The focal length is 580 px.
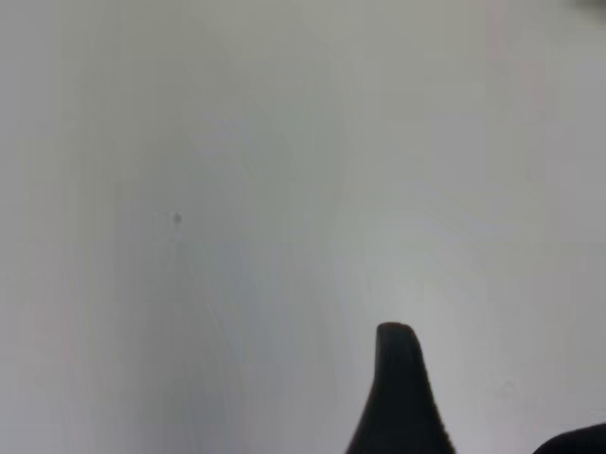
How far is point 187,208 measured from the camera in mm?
440

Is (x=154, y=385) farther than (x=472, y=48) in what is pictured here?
No

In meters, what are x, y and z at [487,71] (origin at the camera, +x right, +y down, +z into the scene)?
(0.137, -0.126, 0.452)

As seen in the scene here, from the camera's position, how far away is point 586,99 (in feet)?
1.466

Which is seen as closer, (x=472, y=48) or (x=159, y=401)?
(x=159, y=401)

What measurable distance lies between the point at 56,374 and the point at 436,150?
0.325 meters

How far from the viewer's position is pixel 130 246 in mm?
436

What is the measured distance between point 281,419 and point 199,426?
0.059m

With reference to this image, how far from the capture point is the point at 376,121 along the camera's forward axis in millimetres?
447

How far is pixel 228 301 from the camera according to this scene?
1.407 feet

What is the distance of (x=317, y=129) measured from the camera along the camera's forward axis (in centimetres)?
44.7

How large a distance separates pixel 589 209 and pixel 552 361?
116mm

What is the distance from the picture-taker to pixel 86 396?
42.0 centimetres

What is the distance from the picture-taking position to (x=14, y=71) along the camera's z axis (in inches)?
18.05

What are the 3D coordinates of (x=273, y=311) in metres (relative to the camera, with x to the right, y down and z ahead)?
(-0.027, 0.057, 0.427)

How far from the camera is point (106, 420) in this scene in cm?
41.7

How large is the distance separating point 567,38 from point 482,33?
66 mm

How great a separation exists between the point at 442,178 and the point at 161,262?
0.221 m

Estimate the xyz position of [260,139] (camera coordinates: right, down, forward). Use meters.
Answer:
(-0.037, -0.073, 0.447)

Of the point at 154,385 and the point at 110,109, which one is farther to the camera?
the point at 110,109

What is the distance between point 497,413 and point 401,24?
302 mm
